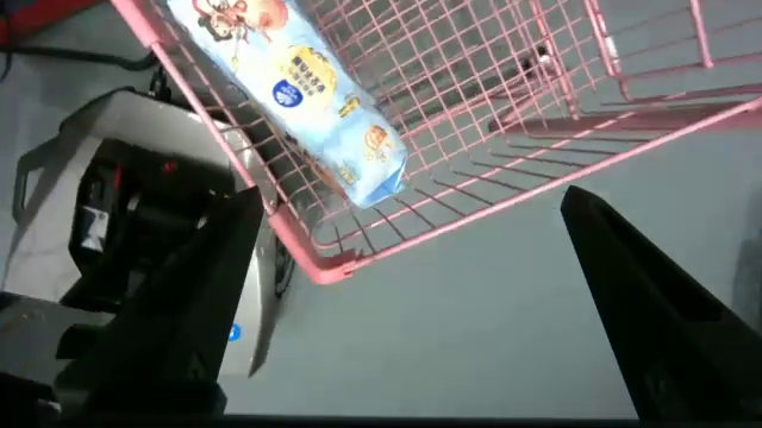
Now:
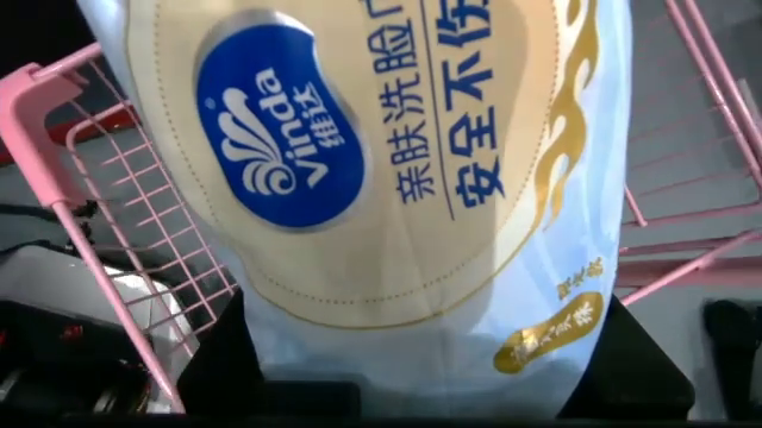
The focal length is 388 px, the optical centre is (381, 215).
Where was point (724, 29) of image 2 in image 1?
out of view
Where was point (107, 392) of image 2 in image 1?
[205, 213]
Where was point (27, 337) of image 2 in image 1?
[138, 168]
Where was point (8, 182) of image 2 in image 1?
[86, 30]
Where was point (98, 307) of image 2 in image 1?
[185, 146]
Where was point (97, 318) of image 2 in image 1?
[186, 155]
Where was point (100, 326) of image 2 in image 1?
[190, 162]
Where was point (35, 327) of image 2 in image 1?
[141, 161]
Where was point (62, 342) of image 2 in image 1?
[164, 174]
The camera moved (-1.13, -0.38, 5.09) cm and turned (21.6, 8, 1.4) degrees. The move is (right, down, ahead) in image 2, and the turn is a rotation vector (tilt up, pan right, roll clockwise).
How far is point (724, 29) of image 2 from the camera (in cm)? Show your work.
Same point in image 1: out of view, so can't triangulate
Depth ≈ 126.8 cm
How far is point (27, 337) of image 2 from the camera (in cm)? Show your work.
Same point in image 1: (138, 168)
Lens distortion: small
Corrected for the turn = (138, 168) rotated by (-21.6, -8, -1.4) degrees = (46, 328)
Shift in x = 46 - 27 = 19 px
Pixels from centre = 46 - 381 = -335 px
Depth = (focal length · move right - pixels from centre · move ahead) / shift = (388 · (-1.13) - (-335) · 5.09) / 19 = (-438.44 - (-1705.15)) / 19 = 1266.71 / 19 = 66.7 cm
